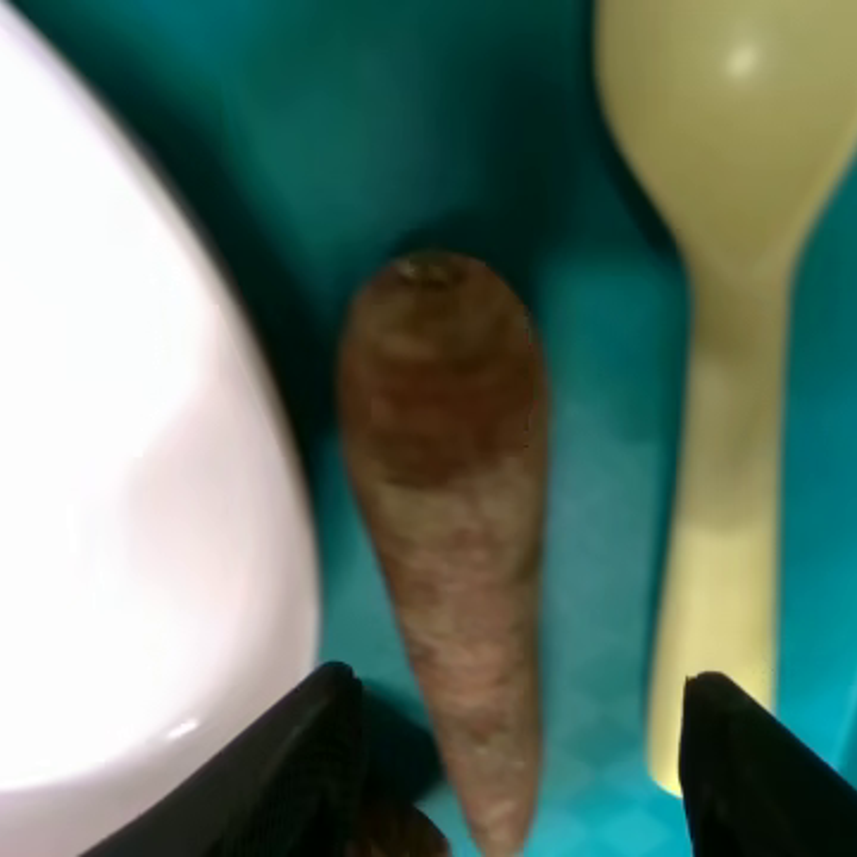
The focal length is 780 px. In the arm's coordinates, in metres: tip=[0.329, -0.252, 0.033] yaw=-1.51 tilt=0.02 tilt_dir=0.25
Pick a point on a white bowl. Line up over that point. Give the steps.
White bowl: at (39, 563)
Where the gripper would land: (519, 629)
Error right in the image ~ -0.072 m
Error up in the image ~ 0.004 m
Image right, in the arm's axes = (cos(yaw), sin(yaw)) = (cos(-1.51), sin(-1.51)) = (0.061, -0.998)
Image up, in the arm's axes = (-sin(yaw), cos(yaw)) = (0.998, 0.061)
Move = error right * image right + error up * image up = -0.072 * (0.061, -0.998) + 0.004 * (0.998, 0.061) = (0.000, 0.072) m
Target = tip + move = (0.329, -0.252) + (0.000, 0.072) = (0.329, -0.180) m
Distance to move = sqrt(0.000**2 + 0.072**2) = 0.072 m
Lined up to begin with (within 0.02 m)? 0.072 >= 0.02, so no
